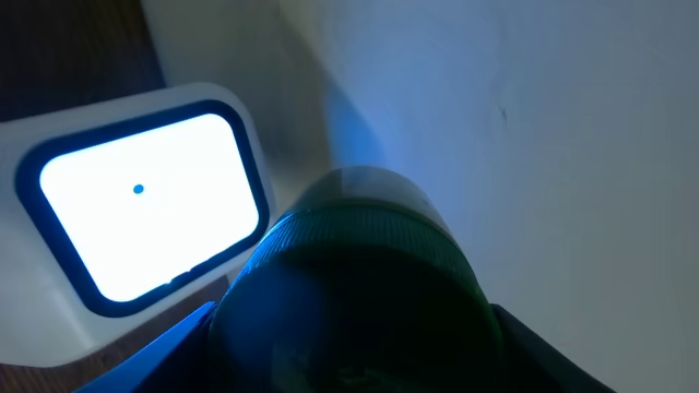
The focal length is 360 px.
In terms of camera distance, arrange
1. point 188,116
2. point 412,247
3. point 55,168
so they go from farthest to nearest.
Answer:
point 188,116 > point 55,168 > point 412,247

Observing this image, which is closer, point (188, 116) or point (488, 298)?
point (188, 116)

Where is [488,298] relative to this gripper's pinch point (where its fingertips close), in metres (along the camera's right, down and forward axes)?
(0.078, 0.021, 0.097)

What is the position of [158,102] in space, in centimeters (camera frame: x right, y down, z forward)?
(-7.4, -3.7, 13.8)

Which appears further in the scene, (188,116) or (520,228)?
(520,228)

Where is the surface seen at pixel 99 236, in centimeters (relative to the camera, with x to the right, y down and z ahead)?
(-9.1, 1.5, 13.0)

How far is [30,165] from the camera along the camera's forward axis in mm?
113

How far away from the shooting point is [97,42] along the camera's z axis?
195 mm

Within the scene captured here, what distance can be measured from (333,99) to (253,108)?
5.4cm

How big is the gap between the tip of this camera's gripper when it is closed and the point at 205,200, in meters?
0.097

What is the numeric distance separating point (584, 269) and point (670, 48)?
96 millimetres

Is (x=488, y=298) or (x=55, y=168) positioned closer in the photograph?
(x=55, y=168)

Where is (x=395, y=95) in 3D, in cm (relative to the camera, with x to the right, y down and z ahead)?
(2.5, -4.9, 17.5)

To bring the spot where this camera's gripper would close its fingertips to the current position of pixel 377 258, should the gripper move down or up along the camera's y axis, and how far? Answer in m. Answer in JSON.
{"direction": "up", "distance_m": 0.023}

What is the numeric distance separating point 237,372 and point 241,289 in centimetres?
1.9

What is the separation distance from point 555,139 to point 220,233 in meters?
0.157

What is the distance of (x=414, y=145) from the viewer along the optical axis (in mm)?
180

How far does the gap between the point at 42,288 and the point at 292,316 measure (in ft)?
0.352

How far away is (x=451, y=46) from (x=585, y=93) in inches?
2.28

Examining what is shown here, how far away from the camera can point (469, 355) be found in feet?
0.230

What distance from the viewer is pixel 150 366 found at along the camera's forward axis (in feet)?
0.199

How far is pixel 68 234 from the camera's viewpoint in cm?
12.3

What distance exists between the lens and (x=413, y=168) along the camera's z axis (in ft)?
0.606

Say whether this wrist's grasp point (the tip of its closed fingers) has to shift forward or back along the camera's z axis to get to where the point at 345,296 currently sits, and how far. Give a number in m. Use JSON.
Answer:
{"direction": "back", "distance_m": 0.027}

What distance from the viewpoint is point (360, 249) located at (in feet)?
0.218

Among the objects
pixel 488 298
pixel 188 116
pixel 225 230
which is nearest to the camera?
pixel 188 116

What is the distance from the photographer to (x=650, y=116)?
0.136 m
